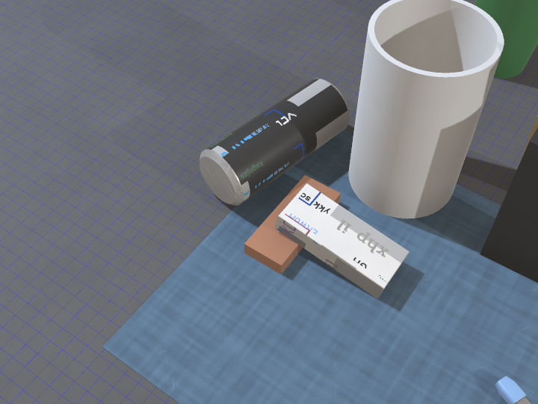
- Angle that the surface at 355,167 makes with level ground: 90 deg
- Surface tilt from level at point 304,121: 36 deg
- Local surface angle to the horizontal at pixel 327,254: 89 deg
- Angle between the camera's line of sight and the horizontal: 51 deg
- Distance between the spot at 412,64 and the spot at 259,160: 14.5 centimetres
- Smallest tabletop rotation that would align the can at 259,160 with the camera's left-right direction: 43 deg
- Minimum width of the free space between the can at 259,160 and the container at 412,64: 1.6 centimetres
